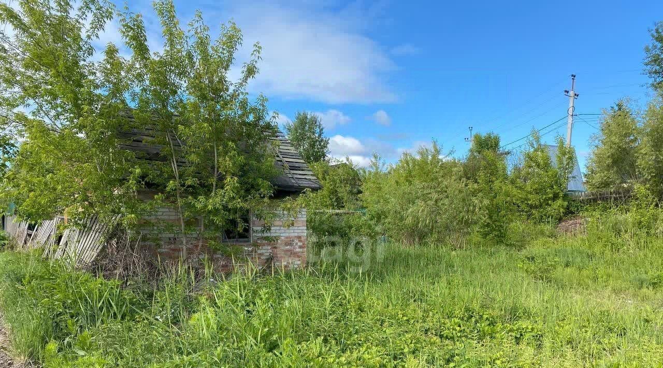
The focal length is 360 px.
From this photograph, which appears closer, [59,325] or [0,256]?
[59,325]

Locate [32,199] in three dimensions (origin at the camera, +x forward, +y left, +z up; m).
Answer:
(5.60, 4.71, -0.24)

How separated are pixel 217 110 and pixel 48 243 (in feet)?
20.0

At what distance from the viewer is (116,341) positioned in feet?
13.2

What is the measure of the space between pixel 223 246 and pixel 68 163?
116 inches

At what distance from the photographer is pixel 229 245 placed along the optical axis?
280 inches

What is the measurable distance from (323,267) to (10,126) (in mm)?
6133

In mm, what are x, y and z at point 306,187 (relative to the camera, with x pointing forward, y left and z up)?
(8609, 608, -81)

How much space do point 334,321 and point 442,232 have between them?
28.3 feet

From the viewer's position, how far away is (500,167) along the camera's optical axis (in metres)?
14.9

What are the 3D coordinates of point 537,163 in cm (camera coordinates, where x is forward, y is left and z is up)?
(1362, -790, 80)

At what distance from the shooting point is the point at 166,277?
5953 millimetres

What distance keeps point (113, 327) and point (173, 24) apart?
5303mm

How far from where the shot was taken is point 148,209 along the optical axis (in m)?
6.22

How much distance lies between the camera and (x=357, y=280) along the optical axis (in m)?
6.78

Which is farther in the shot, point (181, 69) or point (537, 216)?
point (537, 216)

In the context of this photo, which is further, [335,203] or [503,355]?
[335,203]

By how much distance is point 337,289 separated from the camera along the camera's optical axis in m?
5.98

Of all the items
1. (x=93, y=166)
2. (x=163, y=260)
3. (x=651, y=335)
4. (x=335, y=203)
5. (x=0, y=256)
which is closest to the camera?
(x=651, y=335)

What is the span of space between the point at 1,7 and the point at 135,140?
2.85 meters

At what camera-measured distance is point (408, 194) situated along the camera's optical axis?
43.3 ft

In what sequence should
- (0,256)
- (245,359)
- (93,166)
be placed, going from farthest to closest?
(0,256)
(93,166)
(245,359)

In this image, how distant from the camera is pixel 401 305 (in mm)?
5414
